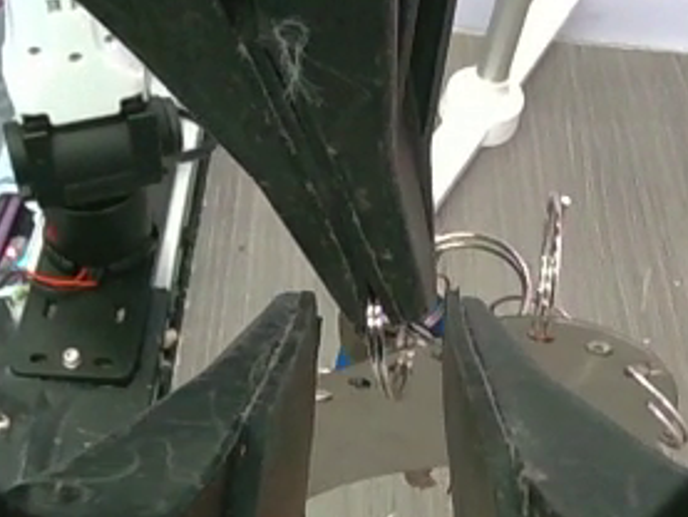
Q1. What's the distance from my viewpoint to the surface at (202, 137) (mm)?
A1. Roughly 683 mm.

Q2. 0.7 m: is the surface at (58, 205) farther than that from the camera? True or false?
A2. false

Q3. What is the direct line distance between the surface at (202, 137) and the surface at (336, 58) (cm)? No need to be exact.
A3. Roughly 58 cm in a straight line.

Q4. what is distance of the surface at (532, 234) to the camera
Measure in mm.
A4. The camera is 653 mm from the surface at (532, 234).

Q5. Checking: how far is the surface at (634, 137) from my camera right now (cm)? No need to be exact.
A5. Depth: 72 cm.

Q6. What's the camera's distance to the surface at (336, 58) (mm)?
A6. Close to 115 mm.

